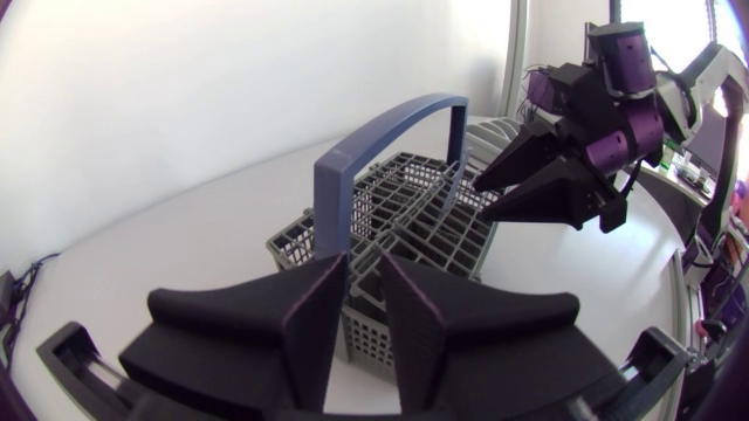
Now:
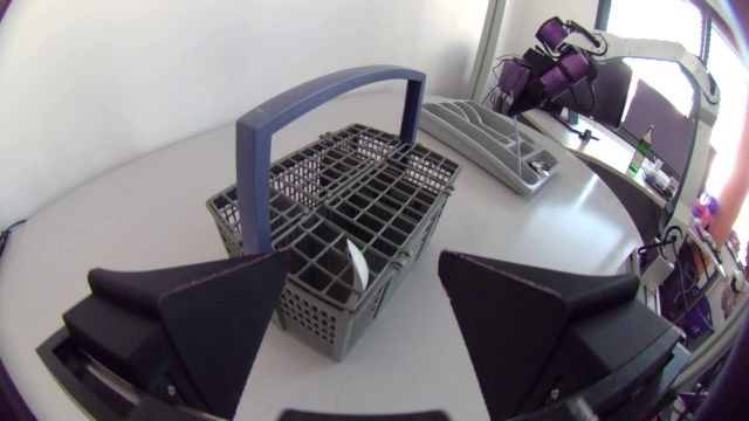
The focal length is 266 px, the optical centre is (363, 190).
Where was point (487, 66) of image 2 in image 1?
[517, 80]
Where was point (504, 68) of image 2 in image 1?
[532, 79]
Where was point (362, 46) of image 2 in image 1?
[394, 70]
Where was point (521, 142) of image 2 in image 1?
hidden
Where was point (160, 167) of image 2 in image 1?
[204, 200]
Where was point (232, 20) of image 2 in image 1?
[266, 51]
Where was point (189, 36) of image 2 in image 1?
[223, 69]
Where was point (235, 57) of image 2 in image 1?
[272, 89]
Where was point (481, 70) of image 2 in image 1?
[512, 85]
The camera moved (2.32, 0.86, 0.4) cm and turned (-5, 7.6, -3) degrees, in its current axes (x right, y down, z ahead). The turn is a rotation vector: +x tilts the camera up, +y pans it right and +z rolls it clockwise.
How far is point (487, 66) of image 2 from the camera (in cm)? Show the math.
Same point in image 1: (517, 80)
Lens distortion: too large to triangulate
Depth by eye ≈ 86.8 cm
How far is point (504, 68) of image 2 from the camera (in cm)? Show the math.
Same point in image 1: (532, 79)
Lens distortion: too large to triangulate
Depth by eye ≈ 125.5 cm
